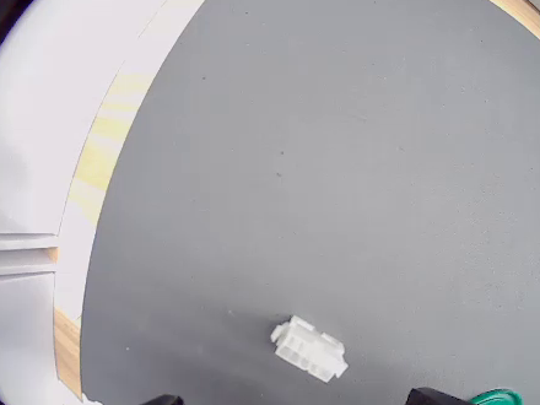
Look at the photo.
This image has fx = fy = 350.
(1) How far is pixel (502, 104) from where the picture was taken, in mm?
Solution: It's about 130 mm away.
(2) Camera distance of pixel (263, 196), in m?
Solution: It's roughly 0.143 m from the lens.
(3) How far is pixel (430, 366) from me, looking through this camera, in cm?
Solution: Around 12.3 cm.
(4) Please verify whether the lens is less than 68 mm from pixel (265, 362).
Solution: no
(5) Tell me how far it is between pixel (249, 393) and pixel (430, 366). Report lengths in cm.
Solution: Roughly 8.3 cm in a straight line.
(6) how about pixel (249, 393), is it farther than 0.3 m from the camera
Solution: no
